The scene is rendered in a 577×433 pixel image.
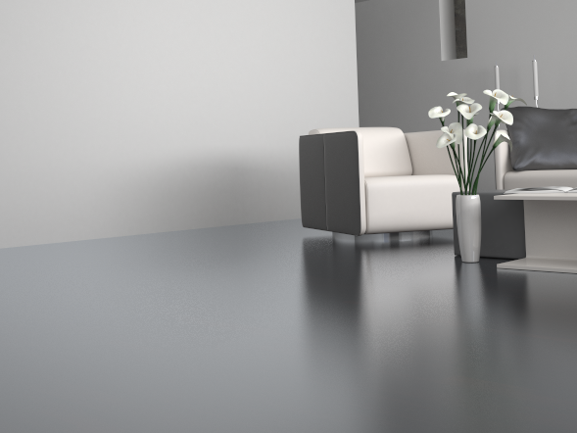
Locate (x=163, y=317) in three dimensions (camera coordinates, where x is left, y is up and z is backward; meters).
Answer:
(0.41, -0.33, -2.84)

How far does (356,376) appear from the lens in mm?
2036

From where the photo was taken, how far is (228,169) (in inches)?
267

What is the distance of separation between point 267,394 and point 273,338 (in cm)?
58

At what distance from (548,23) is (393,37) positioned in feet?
5.88

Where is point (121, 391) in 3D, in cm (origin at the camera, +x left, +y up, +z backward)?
(37, -38, -195)

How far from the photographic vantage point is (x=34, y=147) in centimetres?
554

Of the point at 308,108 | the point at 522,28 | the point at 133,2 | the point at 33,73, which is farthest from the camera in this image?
the point at 522,28

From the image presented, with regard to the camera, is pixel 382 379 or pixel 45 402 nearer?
pixel 45 402

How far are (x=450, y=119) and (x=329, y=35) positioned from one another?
6.31 feet

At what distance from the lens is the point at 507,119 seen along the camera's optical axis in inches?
149

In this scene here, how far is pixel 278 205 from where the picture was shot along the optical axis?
7210 mm

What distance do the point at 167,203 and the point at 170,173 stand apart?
22cm

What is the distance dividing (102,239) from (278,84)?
2176 mm

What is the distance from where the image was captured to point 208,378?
2046mm

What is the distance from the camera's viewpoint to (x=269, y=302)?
3.10 metres

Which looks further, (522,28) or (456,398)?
(522,28)

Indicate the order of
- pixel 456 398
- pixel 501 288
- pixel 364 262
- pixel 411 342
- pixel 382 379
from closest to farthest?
pixel 456 398 < pixel 382 379 < pixel 411 342 < pixel 501 288 < pixel 364 262

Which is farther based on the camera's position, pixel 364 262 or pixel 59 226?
pixel 59 226

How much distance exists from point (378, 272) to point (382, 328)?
123 centimetres

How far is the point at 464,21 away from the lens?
9.02 m

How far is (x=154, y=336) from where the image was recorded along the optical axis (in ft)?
8.35

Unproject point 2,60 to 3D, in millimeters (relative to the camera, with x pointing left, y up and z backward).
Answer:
(1819, 988, -5343)
